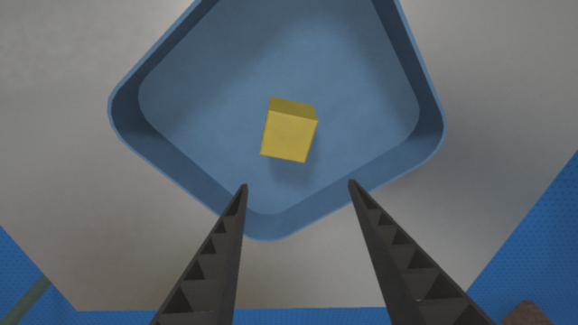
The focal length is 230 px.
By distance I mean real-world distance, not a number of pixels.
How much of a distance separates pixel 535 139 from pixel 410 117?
0.495ft

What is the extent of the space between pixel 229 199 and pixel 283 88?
141 mm

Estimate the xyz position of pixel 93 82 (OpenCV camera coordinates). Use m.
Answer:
(-0.178, -0.073, 0.213)

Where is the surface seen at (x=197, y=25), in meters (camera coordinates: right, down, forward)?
(-0.074, -0.111, 0.189)

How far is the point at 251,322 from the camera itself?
2429 mm

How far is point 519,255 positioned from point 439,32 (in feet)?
8.689

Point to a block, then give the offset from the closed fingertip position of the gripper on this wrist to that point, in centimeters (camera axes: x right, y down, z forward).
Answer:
[288, 129], offset (-0.5, -4.0, 6.6)

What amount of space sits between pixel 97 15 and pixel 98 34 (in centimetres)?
1.4

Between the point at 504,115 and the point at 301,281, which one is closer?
the point at 504,115

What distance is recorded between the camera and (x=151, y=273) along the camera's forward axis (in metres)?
0.369

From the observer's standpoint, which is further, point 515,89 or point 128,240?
point 128,240

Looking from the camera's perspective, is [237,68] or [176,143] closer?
[237,68]

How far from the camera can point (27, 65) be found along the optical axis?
204 mm

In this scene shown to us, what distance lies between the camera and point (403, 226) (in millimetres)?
326

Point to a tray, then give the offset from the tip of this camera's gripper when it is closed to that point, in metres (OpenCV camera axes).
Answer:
(292,57), offset (-0.002, -0.104, 0.075)

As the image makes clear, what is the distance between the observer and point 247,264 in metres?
0.362

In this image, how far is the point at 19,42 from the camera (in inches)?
7.67

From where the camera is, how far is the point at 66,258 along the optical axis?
344 millimetres

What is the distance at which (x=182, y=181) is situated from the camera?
229mm
